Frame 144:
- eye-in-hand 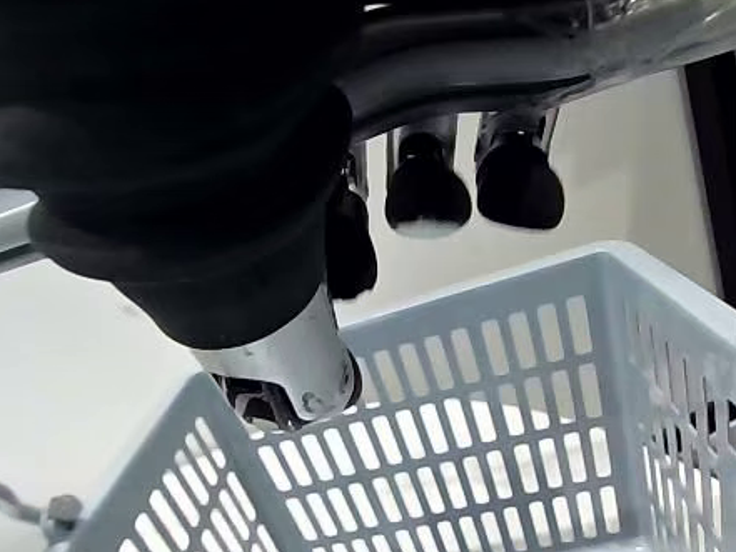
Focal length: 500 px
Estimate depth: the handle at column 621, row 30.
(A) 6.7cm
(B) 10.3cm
(B)
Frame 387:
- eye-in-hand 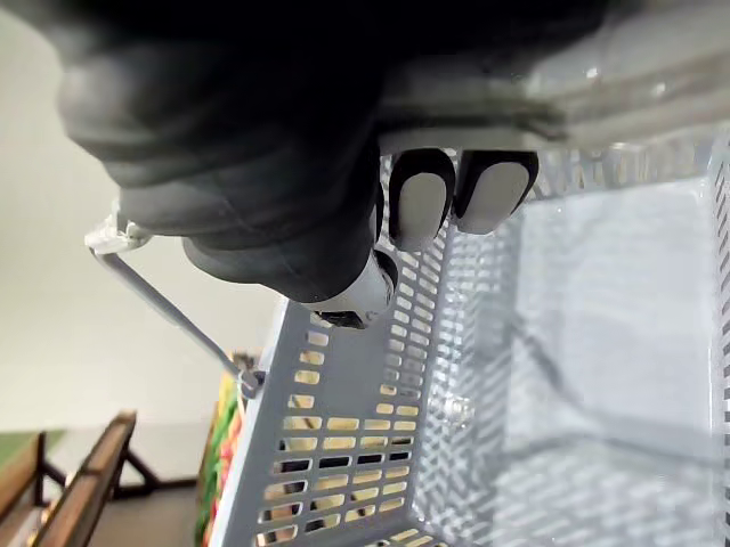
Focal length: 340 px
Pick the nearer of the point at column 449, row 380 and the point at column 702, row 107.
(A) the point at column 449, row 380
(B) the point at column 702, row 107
(B)
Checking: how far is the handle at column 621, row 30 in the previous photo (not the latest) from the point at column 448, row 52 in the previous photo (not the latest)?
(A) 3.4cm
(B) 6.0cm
(A)
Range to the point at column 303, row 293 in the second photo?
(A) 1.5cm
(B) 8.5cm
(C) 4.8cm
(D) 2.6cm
(B)
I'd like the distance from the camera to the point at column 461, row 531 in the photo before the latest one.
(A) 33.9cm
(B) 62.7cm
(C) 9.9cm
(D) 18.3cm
(A)
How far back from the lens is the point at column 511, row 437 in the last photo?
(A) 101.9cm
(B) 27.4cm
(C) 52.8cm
(B)
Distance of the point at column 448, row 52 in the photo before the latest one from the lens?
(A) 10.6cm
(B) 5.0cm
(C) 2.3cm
(A)
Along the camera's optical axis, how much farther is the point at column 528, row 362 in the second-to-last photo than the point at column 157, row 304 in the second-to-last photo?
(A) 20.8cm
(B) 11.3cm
(A)
